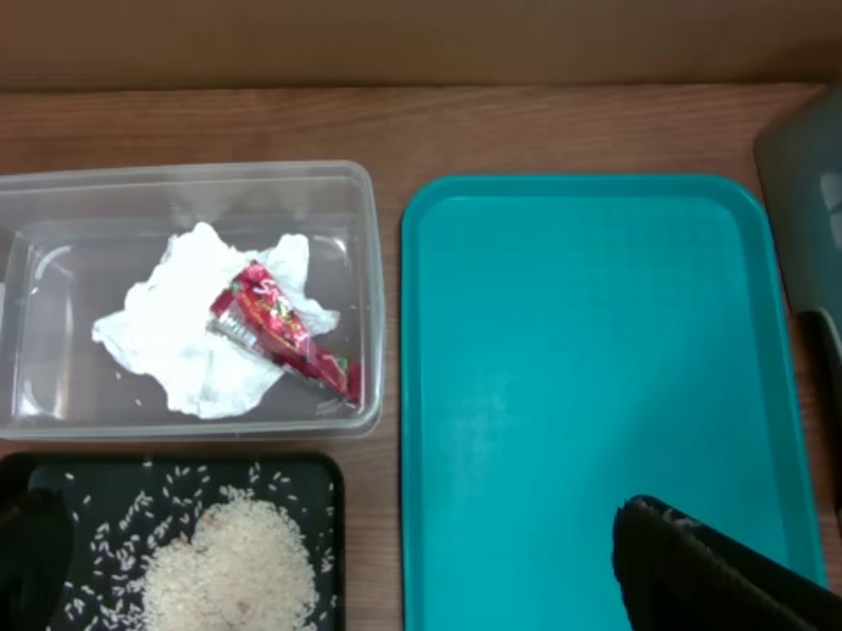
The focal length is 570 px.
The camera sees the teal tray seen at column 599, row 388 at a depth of 46 centimeters.
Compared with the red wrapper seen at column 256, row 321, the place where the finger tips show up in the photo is lower.
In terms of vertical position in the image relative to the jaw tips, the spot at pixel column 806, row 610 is further down.
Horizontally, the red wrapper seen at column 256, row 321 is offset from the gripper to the left.
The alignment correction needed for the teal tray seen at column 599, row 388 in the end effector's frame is 20 centimeters right and 18 centimeters down.
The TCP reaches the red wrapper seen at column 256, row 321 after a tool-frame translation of 7 centimeters left, 12 centimeters down and 31 centimeters forward.
